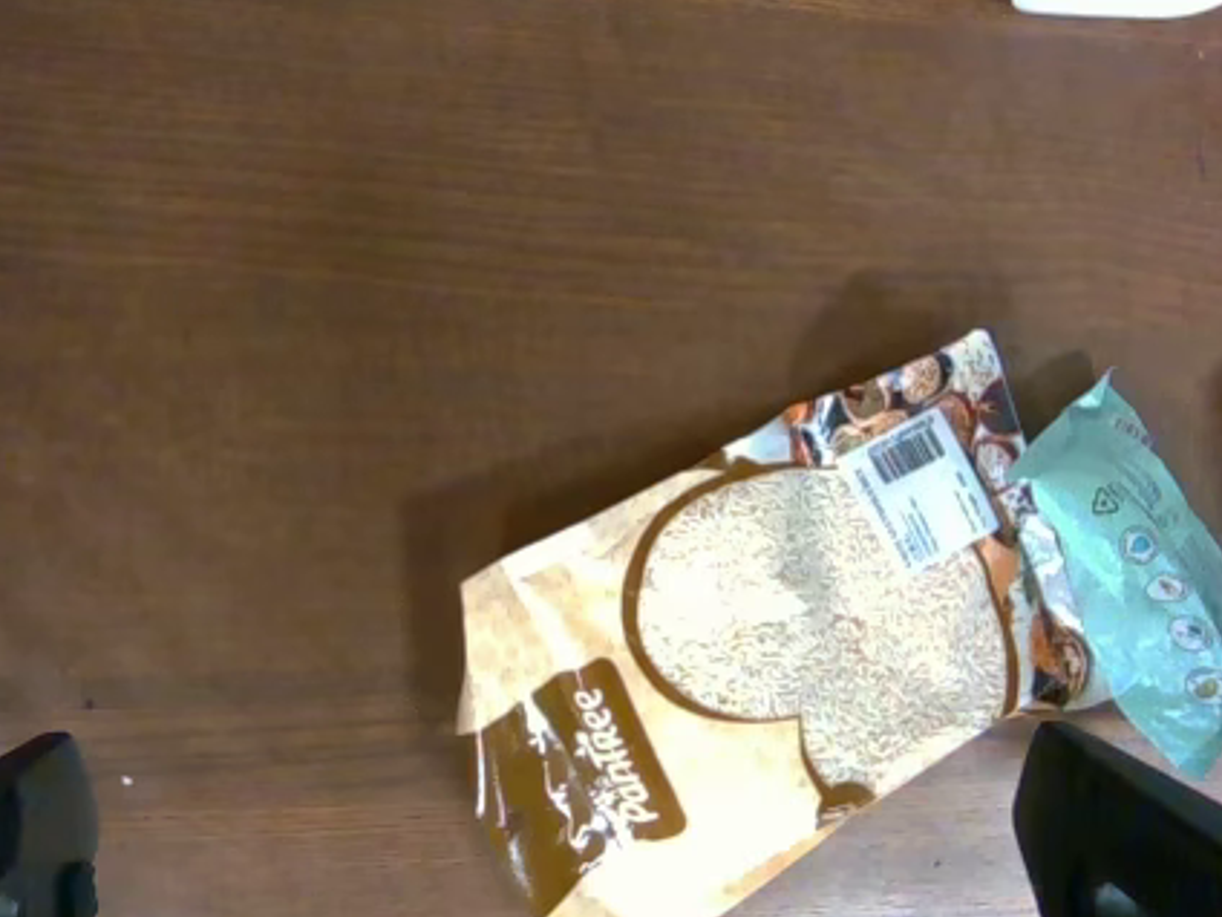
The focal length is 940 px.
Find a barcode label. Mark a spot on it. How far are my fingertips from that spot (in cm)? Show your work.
Where the fingertips would meet: at (553, 780), depth ≈ 9.5 cm
Barcode label: at (915, 477), depth ≈ 33.2 cm
Ahead = object depth − fingertip depth = 33.2 − 9.5 = 23.7 cm
Right of the fingertips ≈ 12.6 cm
Down from the fingertips ≈ -2.4 cm
Straight-line distance = √(ahead² + right² + down²) = √(23.7² + 12.6² + (-2.4)²) = 26.9 cm
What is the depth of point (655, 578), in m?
0.317
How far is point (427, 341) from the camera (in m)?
0.320
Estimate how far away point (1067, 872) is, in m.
0.086
